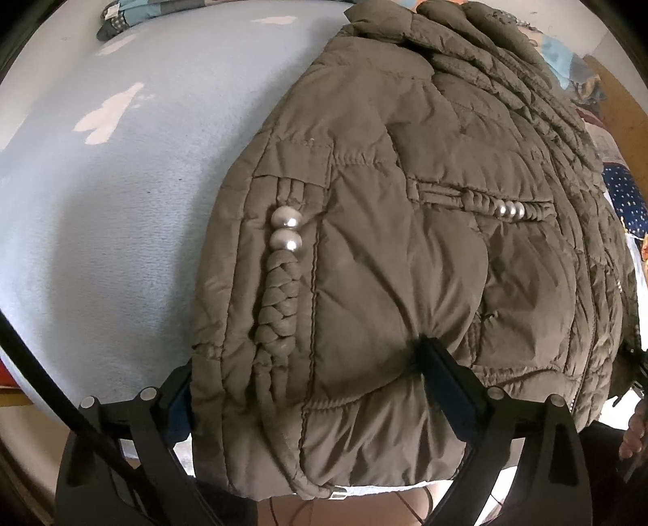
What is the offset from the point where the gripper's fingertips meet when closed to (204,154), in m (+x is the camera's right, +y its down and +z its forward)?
(-0.077, -0.110, 0.008)

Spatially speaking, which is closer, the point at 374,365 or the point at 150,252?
the point at 374,365

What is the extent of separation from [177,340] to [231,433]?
0.193ft

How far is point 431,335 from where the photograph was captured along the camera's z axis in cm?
9.7

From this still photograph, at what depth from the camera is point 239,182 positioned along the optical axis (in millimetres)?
106

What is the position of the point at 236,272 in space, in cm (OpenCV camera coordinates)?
(-3.3, 0.2, 9.4)

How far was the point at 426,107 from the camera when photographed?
0.14 m

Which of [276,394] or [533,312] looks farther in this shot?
[533,312]

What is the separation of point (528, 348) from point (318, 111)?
7.03 inches

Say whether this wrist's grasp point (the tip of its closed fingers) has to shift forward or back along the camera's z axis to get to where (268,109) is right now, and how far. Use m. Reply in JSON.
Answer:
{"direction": "forward", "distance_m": 0.026}

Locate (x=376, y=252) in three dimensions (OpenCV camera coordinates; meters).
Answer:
(0.023, -0.007, 0.102)

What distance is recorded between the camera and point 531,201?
5.08 inches

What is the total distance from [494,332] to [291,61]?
11.02 inches

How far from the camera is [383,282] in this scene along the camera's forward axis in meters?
0.10

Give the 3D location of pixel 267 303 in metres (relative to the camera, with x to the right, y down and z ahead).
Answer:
(-0.020, 0.013, 0.090)

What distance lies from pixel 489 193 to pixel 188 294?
7.20 inches

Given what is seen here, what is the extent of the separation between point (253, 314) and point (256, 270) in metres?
0.02

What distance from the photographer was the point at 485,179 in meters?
0.12

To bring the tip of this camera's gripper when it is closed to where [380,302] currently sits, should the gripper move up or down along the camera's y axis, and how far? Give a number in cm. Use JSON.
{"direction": "up", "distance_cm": 2.1}

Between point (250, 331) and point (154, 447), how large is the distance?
0.06 meters

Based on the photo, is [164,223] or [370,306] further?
[164,223]

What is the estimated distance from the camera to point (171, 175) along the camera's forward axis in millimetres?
131

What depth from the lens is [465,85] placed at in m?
0.17

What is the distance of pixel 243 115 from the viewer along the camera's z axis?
0.15m

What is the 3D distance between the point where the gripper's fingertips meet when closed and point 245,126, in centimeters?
14.7
